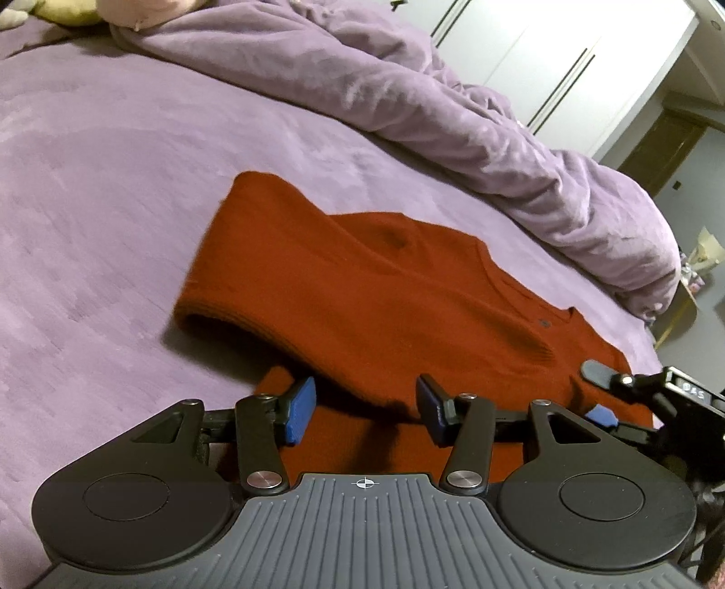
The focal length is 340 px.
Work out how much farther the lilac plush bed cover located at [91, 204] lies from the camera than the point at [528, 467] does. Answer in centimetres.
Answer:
11.0 centimeters.
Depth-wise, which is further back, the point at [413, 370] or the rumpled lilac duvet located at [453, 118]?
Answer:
The rumpled lilac duvet located at [453, 118].
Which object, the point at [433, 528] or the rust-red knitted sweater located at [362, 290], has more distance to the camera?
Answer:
The rust-red knitted sweater located at [362, 290].
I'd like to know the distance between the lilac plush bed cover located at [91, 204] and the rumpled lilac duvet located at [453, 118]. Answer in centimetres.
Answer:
50.1 centimeters.
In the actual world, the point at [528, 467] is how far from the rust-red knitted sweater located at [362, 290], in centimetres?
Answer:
15.4 centimeters.
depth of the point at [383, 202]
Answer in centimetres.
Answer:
36.5 centimeters.
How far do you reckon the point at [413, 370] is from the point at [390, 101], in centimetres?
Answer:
44.6 centimeters.
